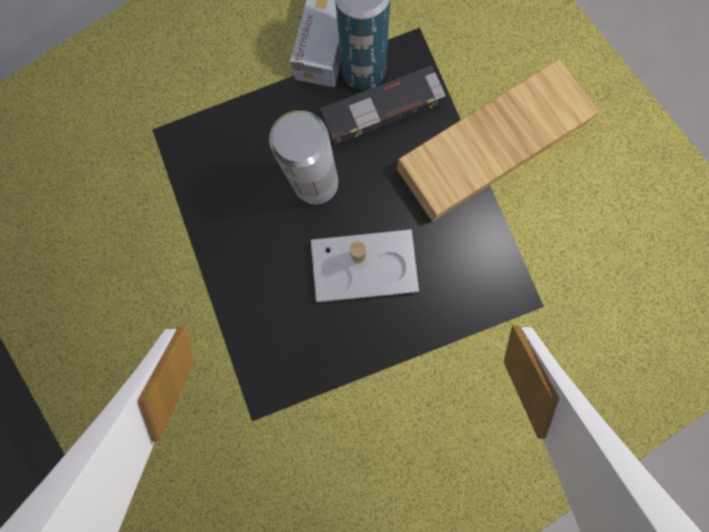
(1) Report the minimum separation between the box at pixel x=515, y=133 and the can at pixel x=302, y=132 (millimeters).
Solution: 71 mm
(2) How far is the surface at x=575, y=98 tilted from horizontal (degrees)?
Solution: 0°
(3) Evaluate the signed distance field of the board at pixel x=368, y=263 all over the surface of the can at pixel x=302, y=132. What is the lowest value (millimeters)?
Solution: 43 mm
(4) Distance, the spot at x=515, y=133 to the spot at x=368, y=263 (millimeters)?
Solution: 219 mm
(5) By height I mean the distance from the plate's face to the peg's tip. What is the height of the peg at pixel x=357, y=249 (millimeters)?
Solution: 49 mm
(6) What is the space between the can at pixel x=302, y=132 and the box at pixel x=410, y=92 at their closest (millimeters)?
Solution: 25 mm
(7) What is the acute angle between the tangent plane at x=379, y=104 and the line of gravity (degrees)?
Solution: 90°
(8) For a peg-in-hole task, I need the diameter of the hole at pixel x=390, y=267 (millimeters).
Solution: 35 mm
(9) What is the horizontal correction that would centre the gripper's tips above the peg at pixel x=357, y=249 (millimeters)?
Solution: 78 mm
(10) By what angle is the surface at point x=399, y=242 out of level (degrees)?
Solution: 0°
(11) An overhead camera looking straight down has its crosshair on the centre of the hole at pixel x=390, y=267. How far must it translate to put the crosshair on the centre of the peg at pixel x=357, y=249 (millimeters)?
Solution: 38 mm
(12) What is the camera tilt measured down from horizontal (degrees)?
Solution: 83°
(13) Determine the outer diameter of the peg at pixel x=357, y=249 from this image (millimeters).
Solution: 16 mm
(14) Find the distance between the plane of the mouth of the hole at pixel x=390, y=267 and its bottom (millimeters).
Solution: 8 mm
